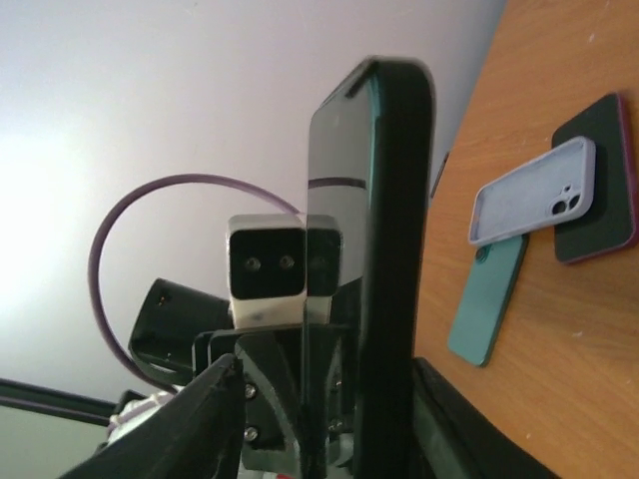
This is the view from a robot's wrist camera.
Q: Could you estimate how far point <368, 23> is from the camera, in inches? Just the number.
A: 25.6
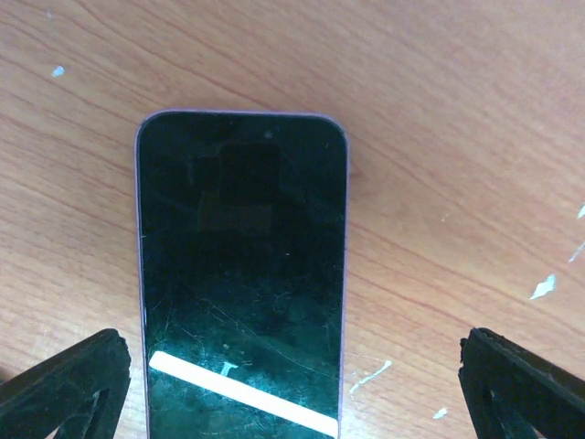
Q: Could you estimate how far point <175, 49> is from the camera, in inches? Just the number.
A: 4.8
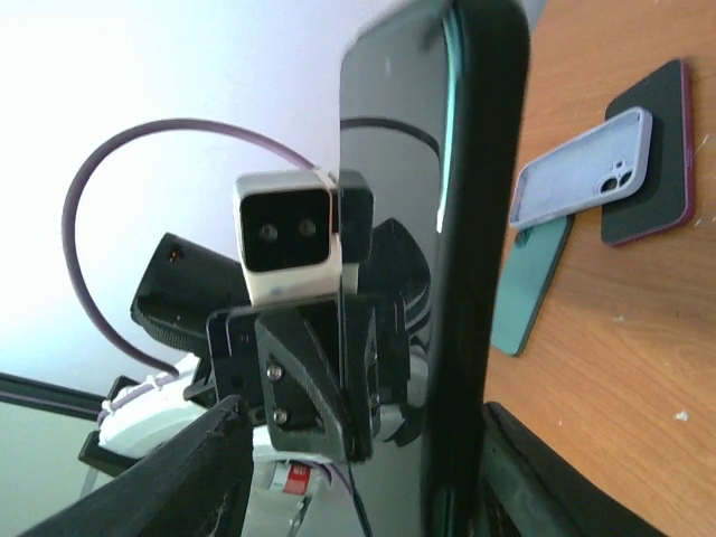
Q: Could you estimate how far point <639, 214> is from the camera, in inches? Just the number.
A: 12.9
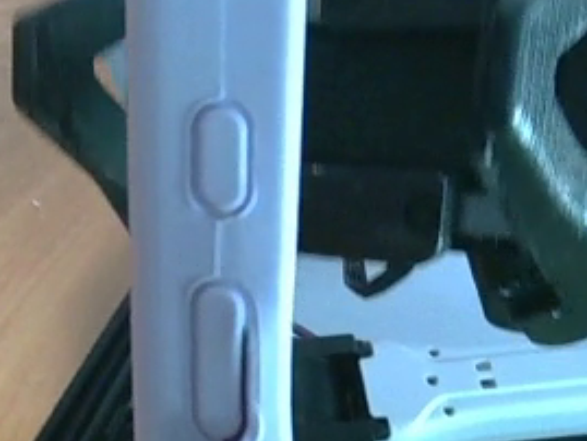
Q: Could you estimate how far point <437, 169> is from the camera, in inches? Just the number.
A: 7.4
